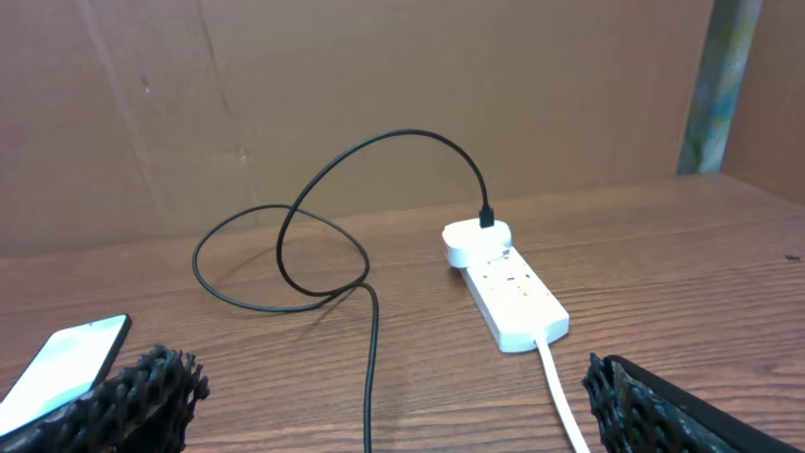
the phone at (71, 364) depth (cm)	37.5
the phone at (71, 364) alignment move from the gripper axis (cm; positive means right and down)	(-30.6, 20.3)
